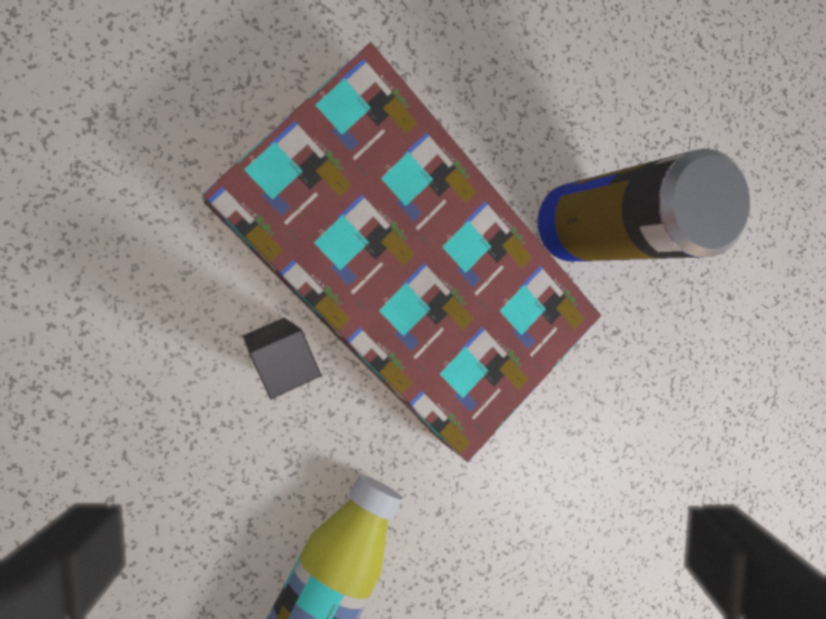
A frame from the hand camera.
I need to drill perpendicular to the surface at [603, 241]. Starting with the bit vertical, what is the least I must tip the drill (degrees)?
90 degrees

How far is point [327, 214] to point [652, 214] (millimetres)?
166 mm

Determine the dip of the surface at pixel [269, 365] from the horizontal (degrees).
0 degrees

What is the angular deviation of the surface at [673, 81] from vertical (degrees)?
90 degrees

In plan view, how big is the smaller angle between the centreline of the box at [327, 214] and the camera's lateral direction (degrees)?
46 degrees

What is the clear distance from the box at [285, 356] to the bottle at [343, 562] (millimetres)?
78 mm

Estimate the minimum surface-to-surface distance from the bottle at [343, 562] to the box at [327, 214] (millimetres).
41 mm

